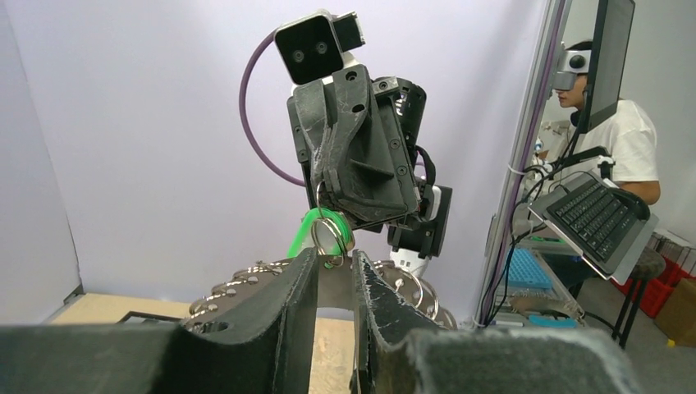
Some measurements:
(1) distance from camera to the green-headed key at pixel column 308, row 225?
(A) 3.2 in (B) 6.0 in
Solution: B
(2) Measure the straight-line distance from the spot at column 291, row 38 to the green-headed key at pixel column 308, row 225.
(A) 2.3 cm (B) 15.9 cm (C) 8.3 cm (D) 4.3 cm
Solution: B
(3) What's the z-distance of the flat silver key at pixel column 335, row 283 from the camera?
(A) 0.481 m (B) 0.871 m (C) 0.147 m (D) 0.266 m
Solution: C
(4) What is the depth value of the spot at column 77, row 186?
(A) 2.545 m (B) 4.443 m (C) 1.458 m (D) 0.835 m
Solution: D
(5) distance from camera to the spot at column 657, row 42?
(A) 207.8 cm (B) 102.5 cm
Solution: A
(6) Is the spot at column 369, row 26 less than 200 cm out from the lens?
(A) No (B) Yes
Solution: B
